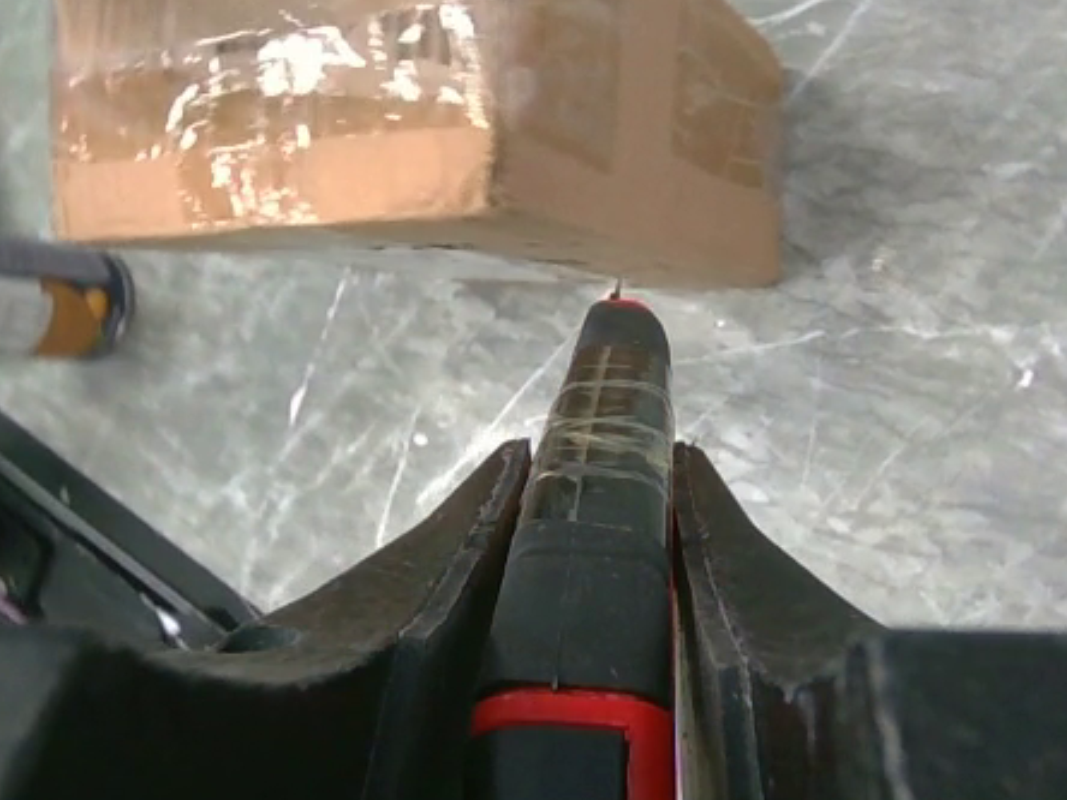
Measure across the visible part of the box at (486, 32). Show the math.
Physical span ≈ 25.9 cm
Endpoints: (57, 0), (773, 54)
Span in pixels = √((773 − 57)² + (54 − 0)²) = 718 px
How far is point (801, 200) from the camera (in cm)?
41.2
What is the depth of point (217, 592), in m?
0.543
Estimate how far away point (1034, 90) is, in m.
0.376
